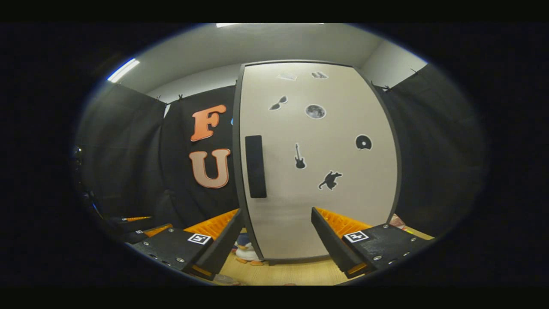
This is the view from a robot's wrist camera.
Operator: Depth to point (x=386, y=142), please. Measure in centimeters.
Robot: Roughly 25.8 centimeters.
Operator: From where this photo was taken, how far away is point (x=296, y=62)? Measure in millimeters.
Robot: Roughly 327 millimeters.
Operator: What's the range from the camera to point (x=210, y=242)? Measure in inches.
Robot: Roughly 2.8 inches.
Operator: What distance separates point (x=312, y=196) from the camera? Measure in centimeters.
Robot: Roughly 25.2 centimeters.
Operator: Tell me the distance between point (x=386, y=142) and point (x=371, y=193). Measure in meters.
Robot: Roughly 0.148 meters.
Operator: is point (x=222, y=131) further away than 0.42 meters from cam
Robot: Yes.
